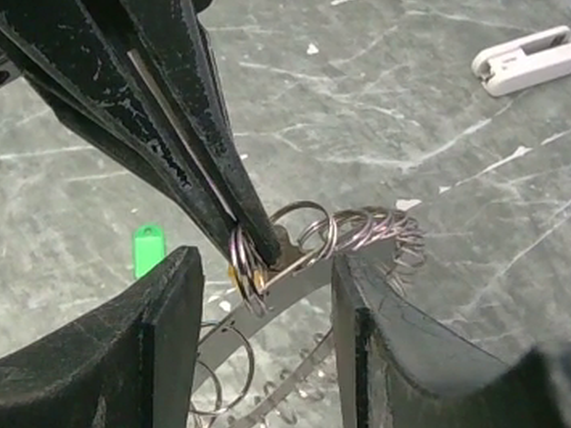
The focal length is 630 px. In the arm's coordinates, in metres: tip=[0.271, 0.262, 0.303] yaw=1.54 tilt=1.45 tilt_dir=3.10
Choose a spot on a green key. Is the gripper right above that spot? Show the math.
Green key: pixel (148, 238)
Going straight down, the gripper lands at: (276, 275)
Gap right in the picture ≈ -0.088 m
Gap up in the picture ≈ 0.151 m
Picture right, in the arm's axes = (cos(yaw), sin(yaw)) = (cos(1.54), sin(1.54)) = (0.031, 1.000)
Picture up, in the arm's axes = (-sin(yaw), cos(yaw)) = (-1.000, 0.031)
Move = gap right × picture right + gap up × picture up = -0.088 × (0.031, 1.000) + 0.151 × (-1.000, 0.031) = (-0.154, -0.083) m
Target = tip + move = (0.271, 0.262) + (-0.154, -0.083) = (0.117, 0.179) m
Length of the move = √((-0.154)² + (-0.083)²) = 0.175 m
Lined up (within 0.02 m)? 0.175 ≥ 0.02, so no
